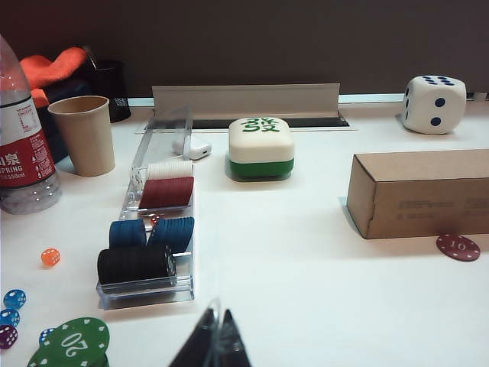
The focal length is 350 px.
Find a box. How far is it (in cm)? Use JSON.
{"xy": [411, 194], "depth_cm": 33.3}
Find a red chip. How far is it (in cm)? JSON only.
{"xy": [459, 248], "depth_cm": 34.0}
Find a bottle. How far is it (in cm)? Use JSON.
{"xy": [29, 183], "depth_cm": 38.4}
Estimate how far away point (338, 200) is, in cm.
41.8
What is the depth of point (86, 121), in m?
0.434
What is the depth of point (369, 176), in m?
0.337
